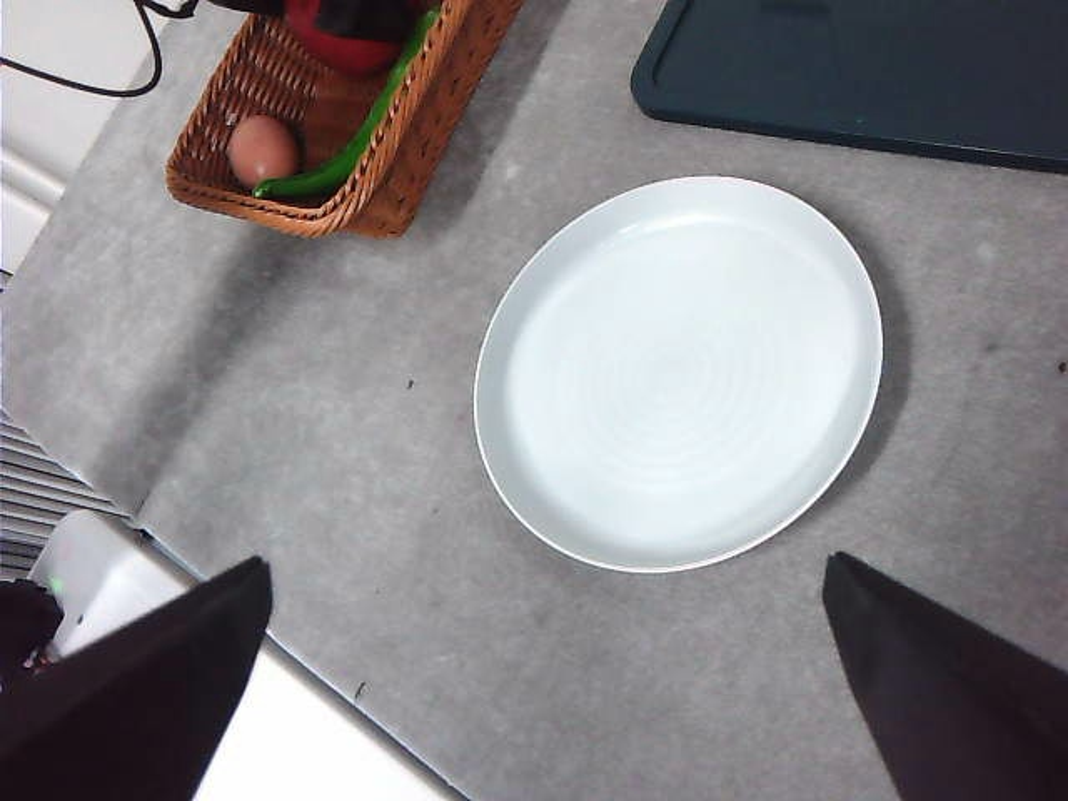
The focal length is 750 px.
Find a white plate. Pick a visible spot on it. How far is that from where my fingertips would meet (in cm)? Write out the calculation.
Where the fingertips would meet: at (553, 578), depth ≈ 12.3 cm
White plate: at (676, 379), depth ≈ 34.0 cm
Ahead = object depth − fingertip depth = 34.0 − 12.3 = 21.7 cm
Right of the fingertips ≈ 5.8 cm
Down from the fingertips ≈ -3.8 cm
Distance = √(ahead² + right² + down²) = √(21.7² + 5.8² + (-3.8)²) = 22.8 cm
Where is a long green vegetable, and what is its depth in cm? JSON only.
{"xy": [331, 171], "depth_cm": 45.2}
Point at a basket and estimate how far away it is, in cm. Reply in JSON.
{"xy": [264, 74], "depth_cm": 53.2}
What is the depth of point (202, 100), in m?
0.516
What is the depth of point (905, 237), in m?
0.317
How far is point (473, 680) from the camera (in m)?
0.341
